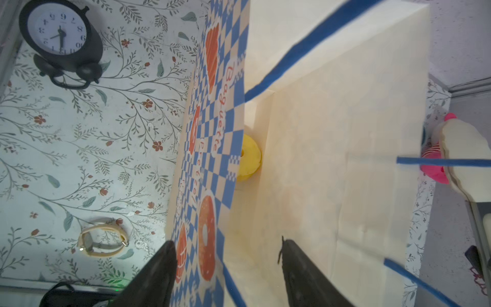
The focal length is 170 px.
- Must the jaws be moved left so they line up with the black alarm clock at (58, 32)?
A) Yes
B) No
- A
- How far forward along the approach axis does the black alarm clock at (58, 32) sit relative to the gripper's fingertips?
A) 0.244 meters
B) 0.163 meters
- A
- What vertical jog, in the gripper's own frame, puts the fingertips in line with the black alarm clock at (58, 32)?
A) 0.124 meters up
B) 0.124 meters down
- A
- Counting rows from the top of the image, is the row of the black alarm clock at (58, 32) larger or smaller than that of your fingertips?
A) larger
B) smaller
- B
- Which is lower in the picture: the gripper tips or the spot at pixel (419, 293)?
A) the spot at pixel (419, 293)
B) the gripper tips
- A
